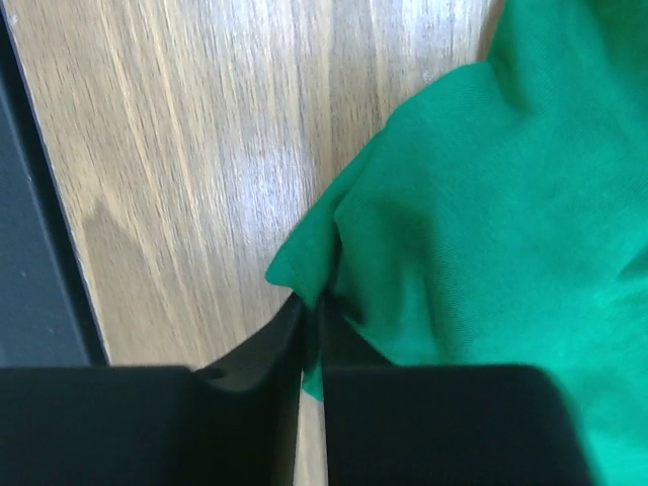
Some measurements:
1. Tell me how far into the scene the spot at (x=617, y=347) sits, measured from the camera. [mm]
132
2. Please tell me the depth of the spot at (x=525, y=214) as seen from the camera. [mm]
109
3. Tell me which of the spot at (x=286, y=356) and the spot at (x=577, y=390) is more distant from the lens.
spot at (x=577, y=390)
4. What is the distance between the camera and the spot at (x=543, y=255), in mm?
110
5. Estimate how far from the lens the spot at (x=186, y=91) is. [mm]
128
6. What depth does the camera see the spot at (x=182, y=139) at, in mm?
134
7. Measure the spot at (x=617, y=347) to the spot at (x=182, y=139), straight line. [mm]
163
